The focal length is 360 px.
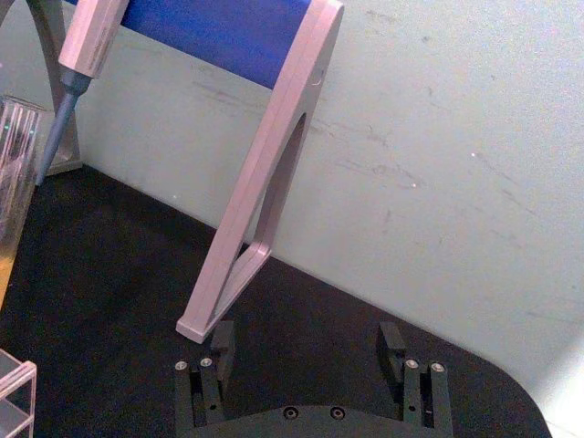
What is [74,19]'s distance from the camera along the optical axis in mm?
254

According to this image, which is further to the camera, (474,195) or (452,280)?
(452,280)

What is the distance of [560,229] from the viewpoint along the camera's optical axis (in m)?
0.35

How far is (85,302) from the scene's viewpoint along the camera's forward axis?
290 mm

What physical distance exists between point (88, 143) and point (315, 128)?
30.7 centimetres

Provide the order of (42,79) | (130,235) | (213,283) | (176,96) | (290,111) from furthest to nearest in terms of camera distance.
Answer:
(42,79) → (176,96) → (130,235) → (213,283) → (290,111)

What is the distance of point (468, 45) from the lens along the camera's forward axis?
32.4 cm

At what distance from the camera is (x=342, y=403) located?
29.4 centimetres

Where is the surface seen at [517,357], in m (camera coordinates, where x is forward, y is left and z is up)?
(0.411, -0.264, -0.160)

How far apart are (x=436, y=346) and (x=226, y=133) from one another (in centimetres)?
34.4

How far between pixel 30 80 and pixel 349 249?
0.47 meters

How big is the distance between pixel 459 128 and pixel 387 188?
0.09m

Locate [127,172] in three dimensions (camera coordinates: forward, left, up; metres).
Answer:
(0.475, 0.215, 0.063)

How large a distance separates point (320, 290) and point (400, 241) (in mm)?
107

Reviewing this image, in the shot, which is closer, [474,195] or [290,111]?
[290,111]

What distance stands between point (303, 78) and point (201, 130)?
0.21m

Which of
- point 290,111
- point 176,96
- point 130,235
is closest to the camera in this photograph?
point 290,111

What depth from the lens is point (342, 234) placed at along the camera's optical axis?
419 mm

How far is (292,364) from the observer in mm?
310

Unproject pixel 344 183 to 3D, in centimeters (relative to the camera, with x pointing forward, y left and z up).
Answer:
(39.9, -6.1, 3.9)

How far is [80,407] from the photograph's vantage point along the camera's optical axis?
22.2 cm

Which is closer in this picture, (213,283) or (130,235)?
(213,283)

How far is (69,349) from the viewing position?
25.2 cm
